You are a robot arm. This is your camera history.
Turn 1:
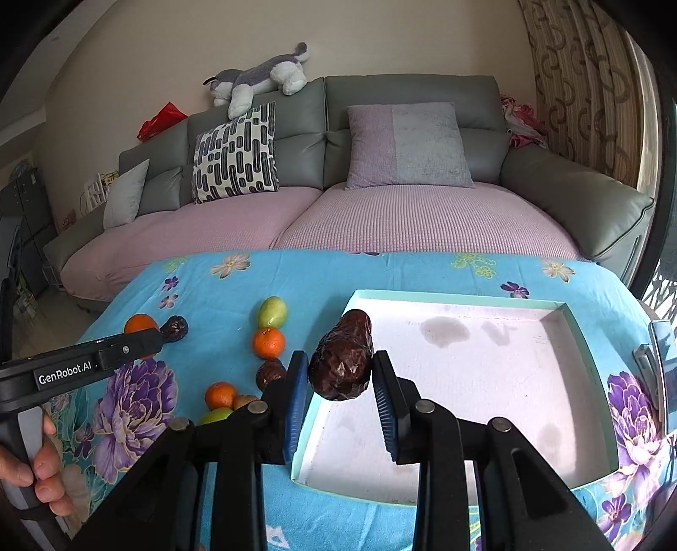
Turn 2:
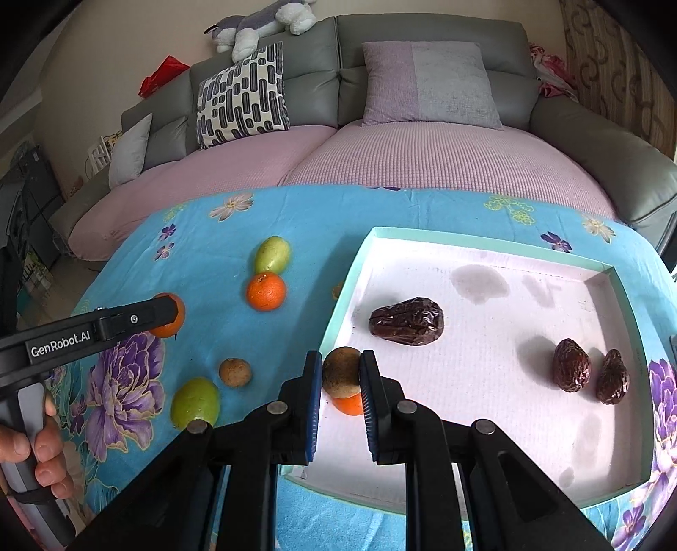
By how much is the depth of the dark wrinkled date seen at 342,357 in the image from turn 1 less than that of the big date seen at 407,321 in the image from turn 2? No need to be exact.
7 centimeters
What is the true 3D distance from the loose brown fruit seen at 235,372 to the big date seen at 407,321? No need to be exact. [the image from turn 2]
roughly 13 centimeters
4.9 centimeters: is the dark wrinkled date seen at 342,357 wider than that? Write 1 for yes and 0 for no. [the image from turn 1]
0
